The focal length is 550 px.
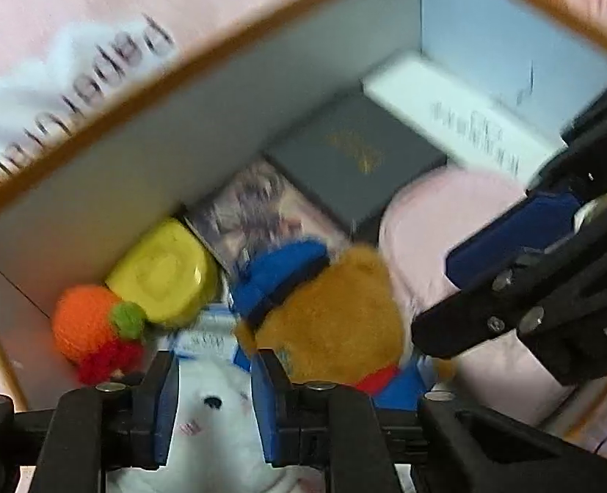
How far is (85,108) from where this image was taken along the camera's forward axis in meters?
0.315

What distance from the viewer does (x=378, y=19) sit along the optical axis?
0.982ft

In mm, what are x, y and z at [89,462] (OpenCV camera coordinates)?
(-31, 33, 73)

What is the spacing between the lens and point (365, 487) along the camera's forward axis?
7.2 cm

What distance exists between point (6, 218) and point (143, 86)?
0.085 metres

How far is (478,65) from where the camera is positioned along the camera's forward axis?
0.318 meters

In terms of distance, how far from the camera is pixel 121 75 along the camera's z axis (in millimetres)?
315

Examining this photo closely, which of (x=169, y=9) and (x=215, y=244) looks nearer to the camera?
(x=215, y=244)

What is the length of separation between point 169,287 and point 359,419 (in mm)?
196

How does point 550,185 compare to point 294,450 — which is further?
point 550,185

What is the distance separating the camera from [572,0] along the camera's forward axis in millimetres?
342

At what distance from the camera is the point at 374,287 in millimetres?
221

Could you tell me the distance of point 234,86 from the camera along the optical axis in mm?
259

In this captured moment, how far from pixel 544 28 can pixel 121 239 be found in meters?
0.255

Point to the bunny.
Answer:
(208, 403)

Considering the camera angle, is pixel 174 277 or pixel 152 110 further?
pixel 174 277

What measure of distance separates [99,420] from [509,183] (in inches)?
8.68

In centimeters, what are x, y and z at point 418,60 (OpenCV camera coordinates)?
(7.9, -12.1, 34.2)
